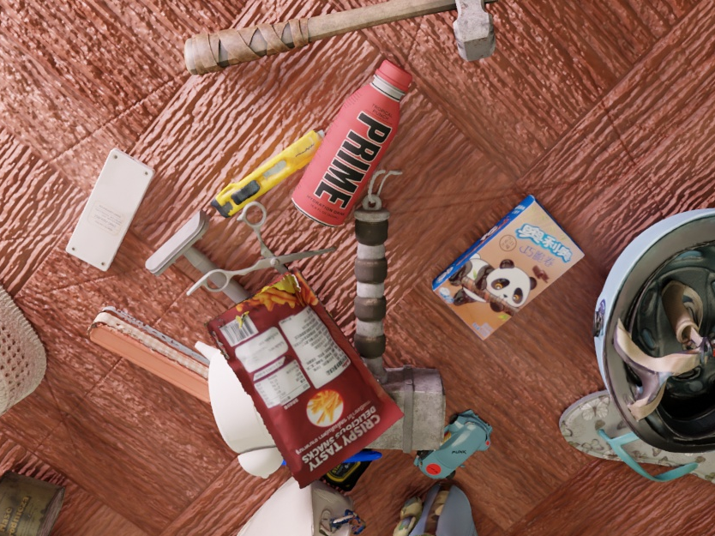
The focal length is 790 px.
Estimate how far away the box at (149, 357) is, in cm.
93.3
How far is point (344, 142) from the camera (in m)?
0.79
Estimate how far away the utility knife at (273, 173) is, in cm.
85.9
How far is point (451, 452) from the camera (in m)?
0.97
